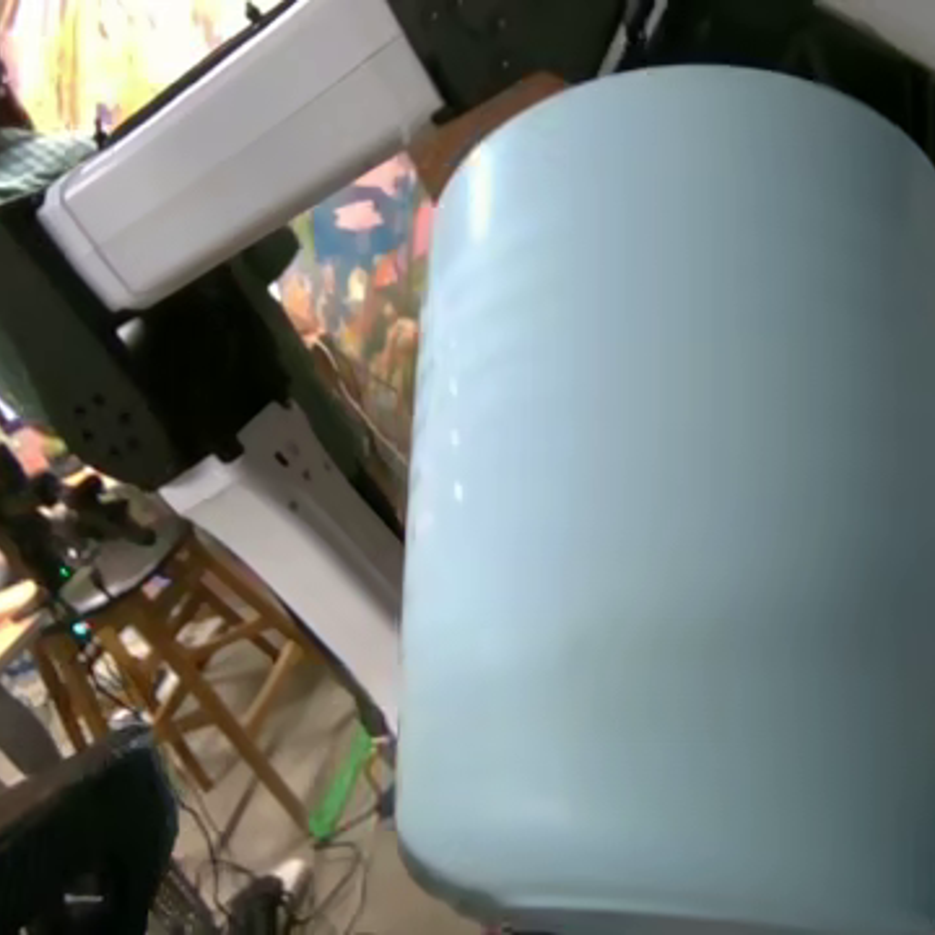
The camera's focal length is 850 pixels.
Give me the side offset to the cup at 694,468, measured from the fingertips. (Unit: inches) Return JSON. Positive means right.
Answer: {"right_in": 0.5}
